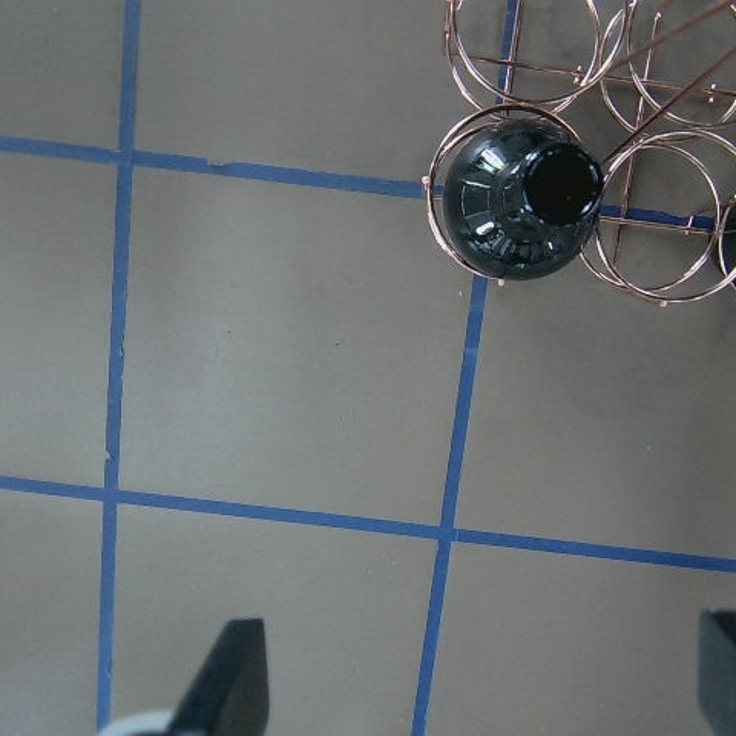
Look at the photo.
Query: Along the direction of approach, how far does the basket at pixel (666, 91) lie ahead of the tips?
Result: approx. 0.319 m
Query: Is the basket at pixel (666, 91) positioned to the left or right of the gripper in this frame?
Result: right
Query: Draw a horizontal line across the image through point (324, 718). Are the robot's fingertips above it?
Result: yes
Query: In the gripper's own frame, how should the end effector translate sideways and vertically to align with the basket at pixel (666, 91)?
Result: right: 0.143 m, then up: 0.209 m
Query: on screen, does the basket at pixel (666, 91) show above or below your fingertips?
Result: above
